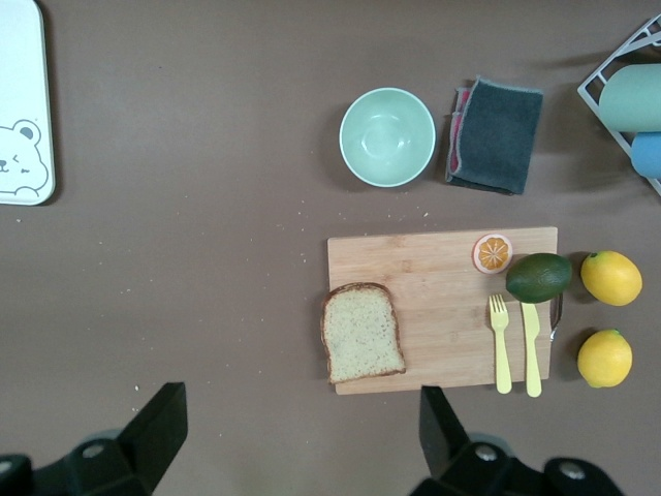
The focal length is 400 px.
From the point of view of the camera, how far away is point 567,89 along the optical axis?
0.54 m

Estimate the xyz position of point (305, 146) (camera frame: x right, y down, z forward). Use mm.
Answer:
(-38, -141, 544)

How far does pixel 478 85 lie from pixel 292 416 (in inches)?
21.54

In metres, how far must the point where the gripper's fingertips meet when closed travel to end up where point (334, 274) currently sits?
0.40

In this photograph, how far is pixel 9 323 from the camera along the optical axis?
57.2cm

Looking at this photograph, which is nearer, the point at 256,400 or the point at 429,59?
the point at 429,59

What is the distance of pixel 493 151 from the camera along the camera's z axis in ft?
1.76

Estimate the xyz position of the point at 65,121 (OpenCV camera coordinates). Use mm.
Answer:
(-355, -170, 525)

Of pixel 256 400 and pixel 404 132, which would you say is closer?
pixel 404 132

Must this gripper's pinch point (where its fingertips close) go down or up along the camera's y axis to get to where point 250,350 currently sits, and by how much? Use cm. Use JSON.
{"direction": "down", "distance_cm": 9.1}

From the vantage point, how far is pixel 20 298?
0.57 meters

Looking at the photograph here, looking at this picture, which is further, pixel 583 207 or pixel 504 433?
pixel 504 433

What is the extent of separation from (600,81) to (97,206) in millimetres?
708

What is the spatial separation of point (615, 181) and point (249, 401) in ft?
2.06

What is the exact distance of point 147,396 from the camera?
60.1 centimetres

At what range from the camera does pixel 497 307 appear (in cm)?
57.3

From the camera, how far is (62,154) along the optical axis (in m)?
0.53

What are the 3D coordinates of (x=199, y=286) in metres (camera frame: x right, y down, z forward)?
(-0.192, 0.053, 0.573)

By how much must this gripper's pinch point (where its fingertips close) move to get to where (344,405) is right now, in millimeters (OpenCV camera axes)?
(28, 181, 453)

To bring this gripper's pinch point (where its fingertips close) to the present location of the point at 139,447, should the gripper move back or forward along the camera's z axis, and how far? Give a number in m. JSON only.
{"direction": "back", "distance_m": 0.049}

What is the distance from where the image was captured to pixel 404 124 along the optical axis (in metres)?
0.52

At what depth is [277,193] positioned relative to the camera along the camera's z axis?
0.55m

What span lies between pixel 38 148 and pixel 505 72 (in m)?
0.63

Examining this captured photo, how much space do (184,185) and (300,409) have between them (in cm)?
37.4

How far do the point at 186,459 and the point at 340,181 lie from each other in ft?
1.61
